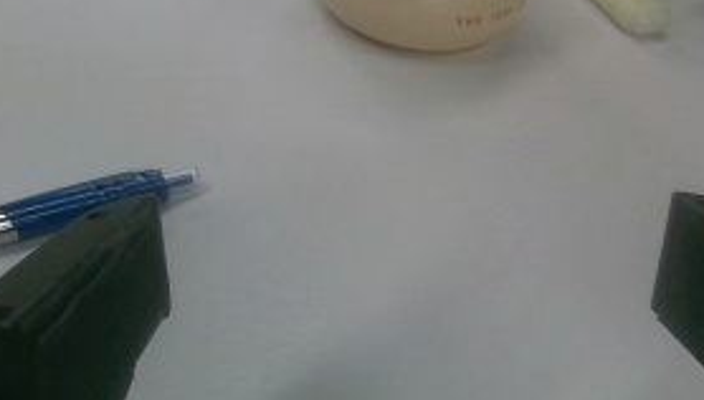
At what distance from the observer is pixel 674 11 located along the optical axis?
30.1 cm

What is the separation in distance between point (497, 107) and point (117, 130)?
5.88 inches

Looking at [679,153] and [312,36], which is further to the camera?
[312,36]

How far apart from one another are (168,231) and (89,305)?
0.106m

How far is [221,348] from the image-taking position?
0.491 feet

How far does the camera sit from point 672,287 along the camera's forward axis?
0.290 ft

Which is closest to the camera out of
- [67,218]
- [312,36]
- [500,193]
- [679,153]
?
[67,218]

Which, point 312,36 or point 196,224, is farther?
point 312,36

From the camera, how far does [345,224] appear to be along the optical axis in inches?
7.13

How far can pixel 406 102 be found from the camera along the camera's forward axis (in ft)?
0.739

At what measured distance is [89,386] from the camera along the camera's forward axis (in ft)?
0.228

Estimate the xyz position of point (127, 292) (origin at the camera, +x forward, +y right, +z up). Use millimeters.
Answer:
(79, -32, -13)

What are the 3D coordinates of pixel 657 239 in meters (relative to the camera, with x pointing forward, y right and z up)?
(0.189, 0.106, -0.014)

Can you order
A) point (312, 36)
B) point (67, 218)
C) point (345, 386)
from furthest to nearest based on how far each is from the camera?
point (312, 36), point (67, 218), point (345, 386)

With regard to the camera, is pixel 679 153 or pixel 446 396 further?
pixel 679 153

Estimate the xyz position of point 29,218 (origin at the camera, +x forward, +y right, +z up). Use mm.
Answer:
(161, -94, -6)

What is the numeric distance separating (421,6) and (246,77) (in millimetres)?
78

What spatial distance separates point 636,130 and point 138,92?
20.4cm

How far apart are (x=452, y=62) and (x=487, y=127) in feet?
0.145

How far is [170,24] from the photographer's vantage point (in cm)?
24.6

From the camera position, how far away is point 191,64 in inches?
8.99

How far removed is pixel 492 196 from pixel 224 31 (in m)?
0.140

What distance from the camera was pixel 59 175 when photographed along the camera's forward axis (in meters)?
0.183
